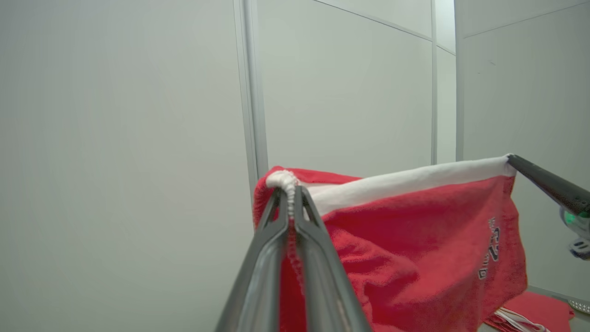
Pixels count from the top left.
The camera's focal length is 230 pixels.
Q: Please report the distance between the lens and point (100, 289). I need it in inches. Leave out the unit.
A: 16.9
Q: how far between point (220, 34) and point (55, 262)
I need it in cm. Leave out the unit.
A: 55.8
